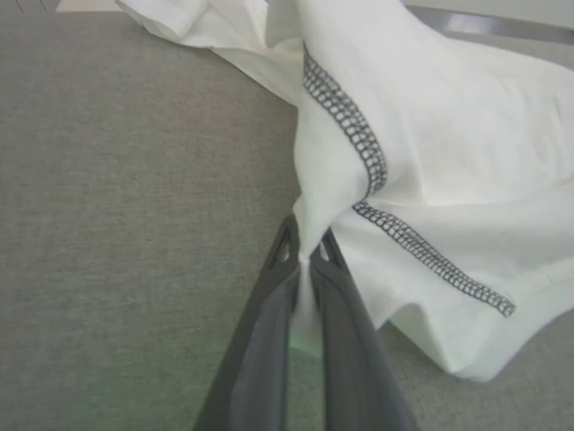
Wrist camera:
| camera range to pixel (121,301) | 11.4 cm |
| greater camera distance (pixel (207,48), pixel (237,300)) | pixel (207,48) |
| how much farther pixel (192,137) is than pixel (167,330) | 4.2 cm |
